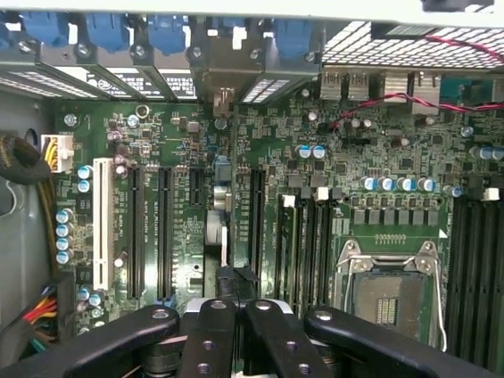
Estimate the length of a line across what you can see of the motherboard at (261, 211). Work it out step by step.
True span ≈ 27.5 cm
Endpoints: (57, 202), (453, 220)
Span in pixels = sqrt((453 - 57)^2 + (220 - 202)^2) = 396 px
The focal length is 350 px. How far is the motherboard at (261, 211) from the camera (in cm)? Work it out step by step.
Depth = focal length * true span / span in pixels = 350 * 27.5 / 396 = 24.3 cm
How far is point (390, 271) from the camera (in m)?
0.244
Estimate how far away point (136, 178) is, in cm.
23.3
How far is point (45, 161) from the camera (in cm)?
19.9
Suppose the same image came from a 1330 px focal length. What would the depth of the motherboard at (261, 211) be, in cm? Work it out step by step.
Depth = focal length * true span / span in pixels = 1330 * 27.5 / 396 = 92.4 cm
